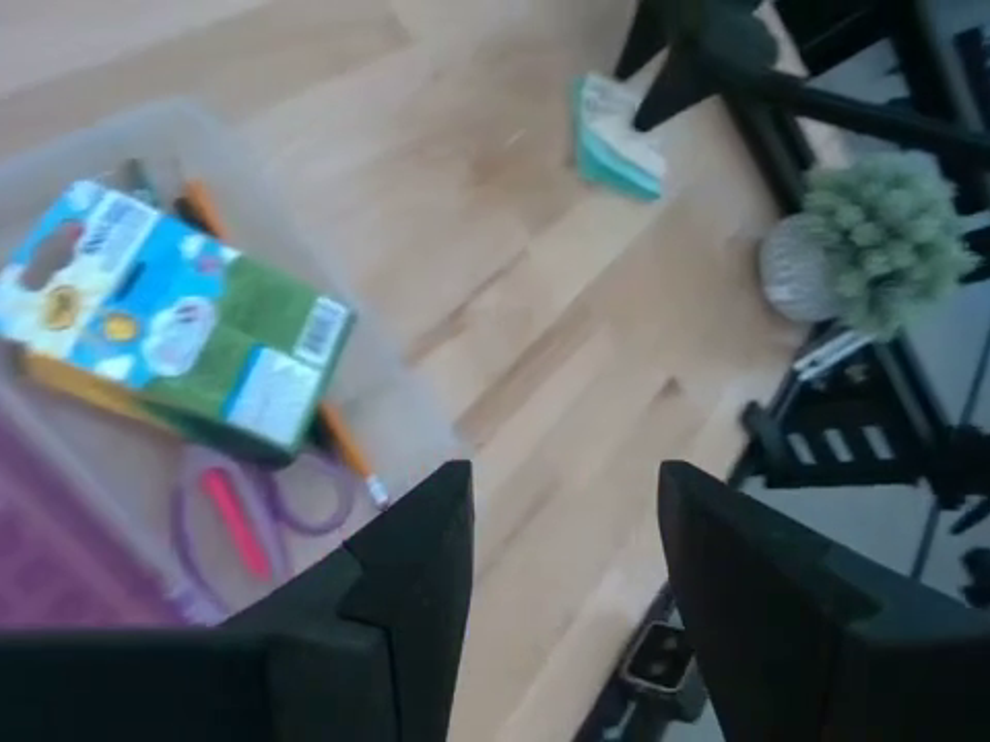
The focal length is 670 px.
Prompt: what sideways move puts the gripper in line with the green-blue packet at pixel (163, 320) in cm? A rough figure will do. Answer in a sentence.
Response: The horizontal offset in the image from the tool tip to the green-blue packet at pixel (163, 320) is 14 cm left.

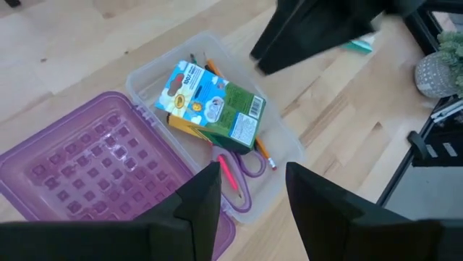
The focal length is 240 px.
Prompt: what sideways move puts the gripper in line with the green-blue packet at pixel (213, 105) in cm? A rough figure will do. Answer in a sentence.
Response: The horizontal offset in the image from the tool tip to the green-blue packet at pixel (213, 105) is 3 cm left.

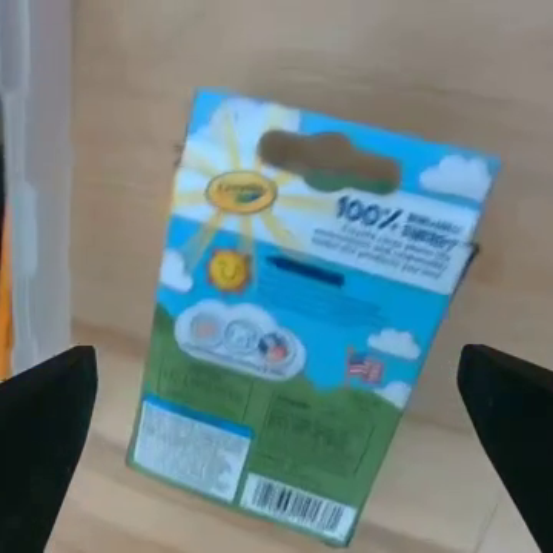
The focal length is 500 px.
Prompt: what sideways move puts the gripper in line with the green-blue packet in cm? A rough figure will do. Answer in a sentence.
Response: The horizontal offset in the image from the tool tip to the green-blue packet is 1 cm right.

